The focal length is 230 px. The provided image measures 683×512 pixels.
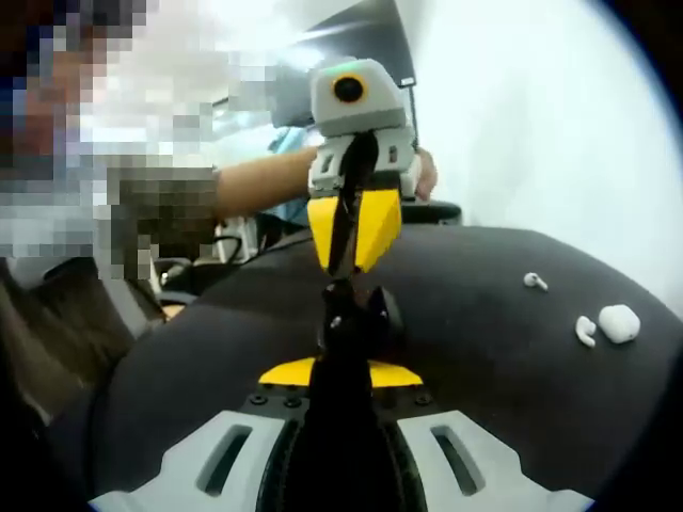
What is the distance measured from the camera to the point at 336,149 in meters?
0.167

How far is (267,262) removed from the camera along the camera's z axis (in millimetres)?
335

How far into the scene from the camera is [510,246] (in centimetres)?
34.6

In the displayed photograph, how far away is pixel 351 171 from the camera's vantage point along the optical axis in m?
0.163

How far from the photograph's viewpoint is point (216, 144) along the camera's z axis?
2.336 meters

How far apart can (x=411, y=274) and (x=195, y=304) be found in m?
0.250

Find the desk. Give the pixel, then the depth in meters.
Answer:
(512, 352), 0.110 meters

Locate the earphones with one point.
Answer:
[585,332]

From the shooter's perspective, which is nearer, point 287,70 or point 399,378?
point 399,378

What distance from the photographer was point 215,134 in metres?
2.288

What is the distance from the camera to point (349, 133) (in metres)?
0.173

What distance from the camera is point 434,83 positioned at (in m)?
1.170

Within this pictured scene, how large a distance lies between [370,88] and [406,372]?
0.184m

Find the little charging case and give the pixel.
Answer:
[619, 322]

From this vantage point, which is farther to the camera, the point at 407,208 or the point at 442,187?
the point at 442,187

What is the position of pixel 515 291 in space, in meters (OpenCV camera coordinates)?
(0.187, 0.037, 0.186)

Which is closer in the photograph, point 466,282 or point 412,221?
point 466,282

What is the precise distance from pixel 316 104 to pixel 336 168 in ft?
0.207

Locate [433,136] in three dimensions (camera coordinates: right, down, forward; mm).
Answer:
(731, -961, 1495)

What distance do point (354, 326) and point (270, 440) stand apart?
60 mm
